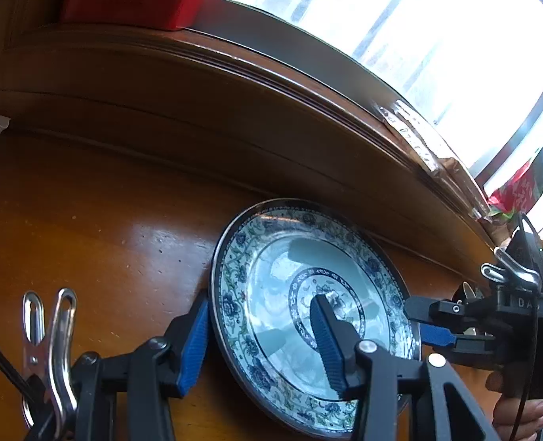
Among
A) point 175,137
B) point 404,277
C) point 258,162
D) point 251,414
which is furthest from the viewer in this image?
point 404,277

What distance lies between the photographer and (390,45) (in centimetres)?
29.9

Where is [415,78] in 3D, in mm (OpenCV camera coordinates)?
(269, -268, 338)

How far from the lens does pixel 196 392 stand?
8.9 cm

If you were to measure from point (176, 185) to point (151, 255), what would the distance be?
2.44 inches

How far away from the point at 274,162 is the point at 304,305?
0.356 ft

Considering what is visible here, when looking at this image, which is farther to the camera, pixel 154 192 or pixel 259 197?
pixel 259 197

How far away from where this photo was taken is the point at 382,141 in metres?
0.185

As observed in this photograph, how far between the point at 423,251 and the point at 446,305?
181 millimetres

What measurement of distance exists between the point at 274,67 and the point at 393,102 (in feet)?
0.640

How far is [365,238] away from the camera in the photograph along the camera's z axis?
0.680 ft

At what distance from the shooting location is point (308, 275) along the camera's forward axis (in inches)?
6.30

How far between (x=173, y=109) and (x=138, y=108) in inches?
1.09

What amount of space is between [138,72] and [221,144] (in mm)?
84

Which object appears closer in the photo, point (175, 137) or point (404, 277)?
point (175, 137)

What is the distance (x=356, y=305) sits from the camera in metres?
0.165

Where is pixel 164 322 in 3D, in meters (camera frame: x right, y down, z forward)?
(-0.053, 0.050, 0.105)

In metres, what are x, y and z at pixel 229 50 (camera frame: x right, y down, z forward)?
(-0.030, -0.130, 0.151)

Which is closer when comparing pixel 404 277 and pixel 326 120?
pixel 326 120

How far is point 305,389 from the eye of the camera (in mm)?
106

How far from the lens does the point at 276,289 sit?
0.141m

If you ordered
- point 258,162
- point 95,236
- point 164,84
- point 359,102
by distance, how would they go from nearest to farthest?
point 95,236 < point 164,84 < point 258,162 < point 359,102

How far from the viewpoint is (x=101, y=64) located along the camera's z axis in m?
0.112
